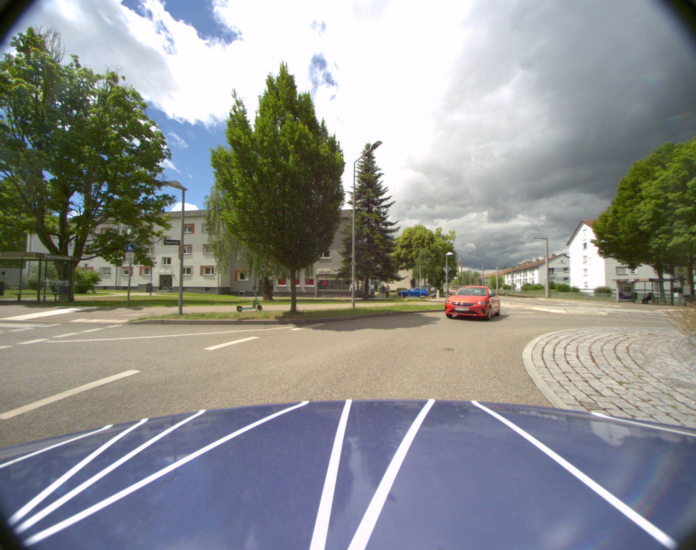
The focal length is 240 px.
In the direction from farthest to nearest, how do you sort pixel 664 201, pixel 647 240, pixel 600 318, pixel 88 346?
pixel 647 240
pixel 664 201
pixel 600 318
pixel 88 346

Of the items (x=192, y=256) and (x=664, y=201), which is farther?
(x=192, y=256)

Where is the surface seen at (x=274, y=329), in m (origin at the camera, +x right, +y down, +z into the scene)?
(-2.63, 1.83, 8.57)

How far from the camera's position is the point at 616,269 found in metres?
43.9

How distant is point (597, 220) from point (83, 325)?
3971cm

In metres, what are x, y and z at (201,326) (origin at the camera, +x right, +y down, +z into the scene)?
(-5.14, 1.69, 8.52)

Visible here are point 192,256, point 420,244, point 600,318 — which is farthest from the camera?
point 420,244

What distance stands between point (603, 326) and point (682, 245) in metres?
18.0

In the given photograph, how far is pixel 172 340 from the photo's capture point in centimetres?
687

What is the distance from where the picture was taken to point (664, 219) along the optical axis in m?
18.5

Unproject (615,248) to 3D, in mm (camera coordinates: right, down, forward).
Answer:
(27188, -2958, 24925)

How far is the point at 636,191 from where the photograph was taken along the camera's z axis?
79.6ft

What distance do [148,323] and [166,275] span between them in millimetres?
31238

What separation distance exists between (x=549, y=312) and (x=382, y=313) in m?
10.1

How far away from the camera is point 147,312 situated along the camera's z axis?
36.2 feet

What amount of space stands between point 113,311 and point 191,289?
22898mm

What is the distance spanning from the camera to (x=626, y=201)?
73.5 ft

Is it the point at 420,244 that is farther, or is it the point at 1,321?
the point at 420,244

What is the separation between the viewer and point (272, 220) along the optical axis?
844 centimetres

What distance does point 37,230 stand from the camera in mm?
14716

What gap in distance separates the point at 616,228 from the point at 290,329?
32.1 meters

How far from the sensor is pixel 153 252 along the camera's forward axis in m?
32.8

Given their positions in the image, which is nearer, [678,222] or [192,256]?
[678,222]
